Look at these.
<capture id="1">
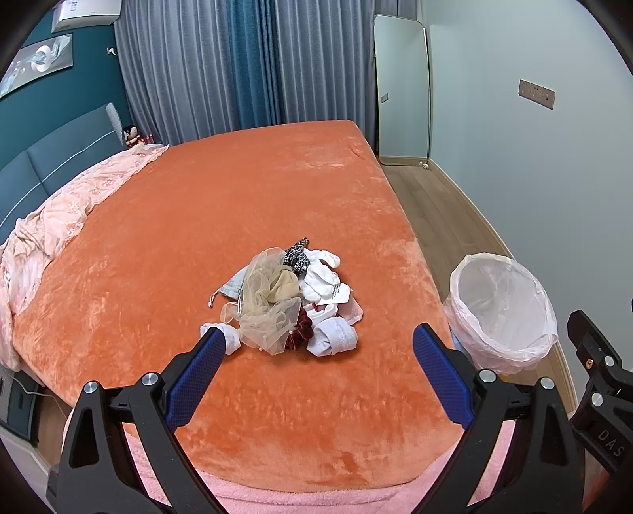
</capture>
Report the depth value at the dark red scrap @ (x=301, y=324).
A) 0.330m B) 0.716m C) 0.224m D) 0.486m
A
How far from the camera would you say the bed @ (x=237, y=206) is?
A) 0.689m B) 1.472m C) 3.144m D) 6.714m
A
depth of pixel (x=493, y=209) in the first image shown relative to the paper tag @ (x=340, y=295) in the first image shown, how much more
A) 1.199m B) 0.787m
B
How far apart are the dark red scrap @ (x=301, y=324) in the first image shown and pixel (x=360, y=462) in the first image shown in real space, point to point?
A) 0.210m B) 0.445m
A
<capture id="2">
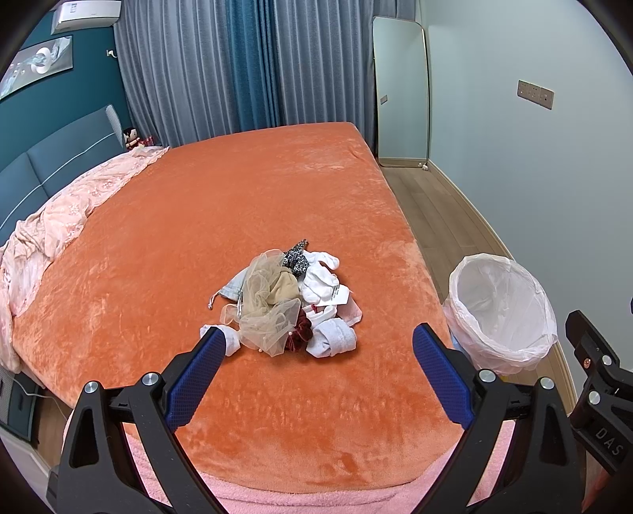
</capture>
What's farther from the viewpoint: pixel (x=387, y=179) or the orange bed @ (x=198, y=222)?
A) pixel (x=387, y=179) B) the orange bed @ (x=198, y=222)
A
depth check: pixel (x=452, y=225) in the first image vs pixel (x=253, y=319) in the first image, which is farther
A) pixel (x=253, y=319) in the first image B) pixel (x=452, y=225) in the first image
B
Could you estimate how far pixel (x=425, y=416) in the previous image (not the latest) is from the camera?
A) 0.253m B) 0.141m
A
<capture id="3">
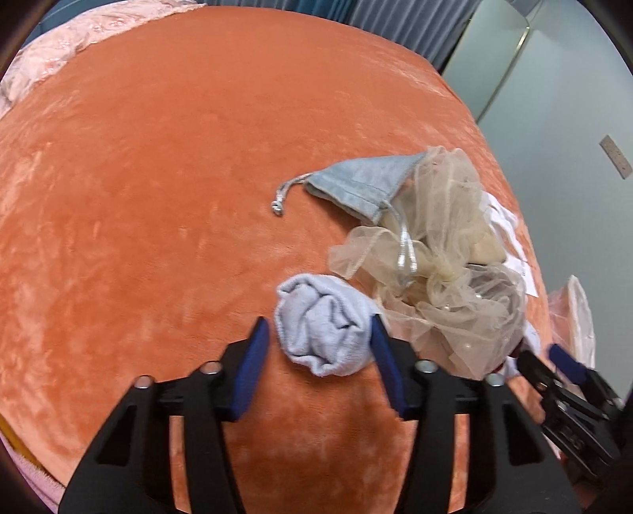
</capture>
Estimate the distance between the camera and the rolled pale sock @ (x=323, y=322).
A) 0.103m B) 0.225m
A
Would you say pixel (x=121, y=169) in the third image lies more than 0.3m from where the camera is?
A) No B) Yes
A
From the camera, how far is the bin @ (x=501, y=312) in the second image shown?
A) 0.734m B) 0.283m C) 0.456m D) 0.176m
C
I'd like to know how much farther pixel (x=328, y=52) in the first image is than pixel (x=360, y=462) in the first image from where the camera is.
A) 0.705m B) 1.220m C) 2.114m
B
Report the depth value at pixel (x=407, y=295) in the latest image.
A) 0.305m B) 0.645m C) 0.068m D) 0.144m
D
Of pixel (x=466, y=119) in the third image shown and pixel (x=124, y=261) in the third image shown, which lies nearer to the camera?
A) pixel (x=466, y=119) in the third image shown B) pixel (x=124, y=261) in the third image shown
B
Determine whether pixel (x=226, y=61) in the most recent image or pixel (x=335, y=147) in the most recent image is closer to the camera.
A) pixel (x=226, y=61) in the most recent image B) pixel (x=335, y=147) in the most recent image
B
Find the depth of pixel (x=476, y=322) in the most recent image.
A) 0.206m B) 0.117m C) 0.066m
B
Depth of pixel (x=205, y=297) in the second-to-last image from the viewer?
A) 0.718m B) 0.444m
B
